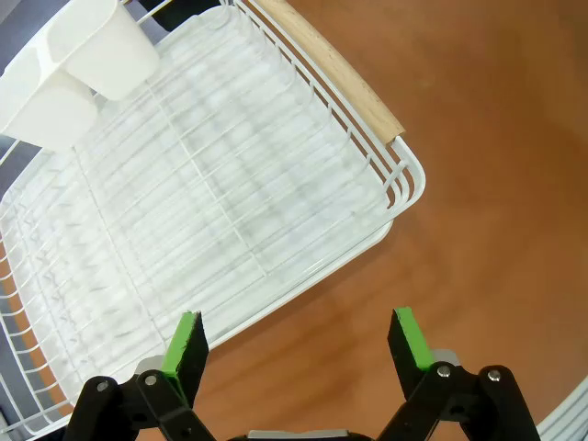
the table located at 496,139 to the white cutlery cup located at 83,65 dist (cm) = 39
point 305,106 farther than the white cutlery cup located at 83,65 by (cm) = 9
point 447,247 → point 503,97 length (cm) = 18
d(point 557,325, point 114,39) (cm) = 49
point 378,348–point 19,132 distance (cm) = 38
